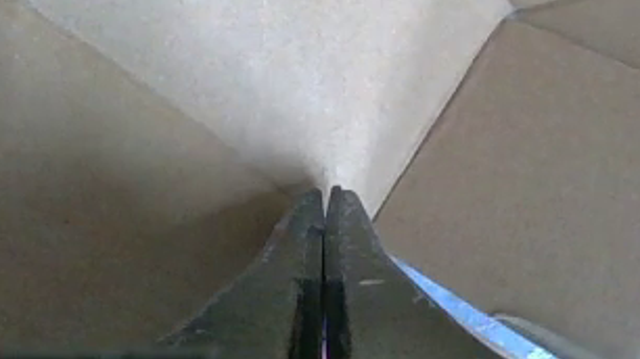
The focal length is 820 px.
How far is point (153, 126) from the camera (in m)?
0.134
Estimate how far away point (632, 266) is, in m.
0.147
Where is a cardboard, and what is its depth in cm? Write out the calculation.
Location: (576, 182)
Edge pixels: (498, 312), (637, 71)
Size in pixels = sqrt((637 - 498)^2 + (312 - 71)^2) = 278 px
Physical size: about 5.6 cm
Distance = focal length * physical size / size in pixels = 820 * 5.6 / 278 = 16.5 cm
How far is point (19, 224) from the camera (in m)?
0.121
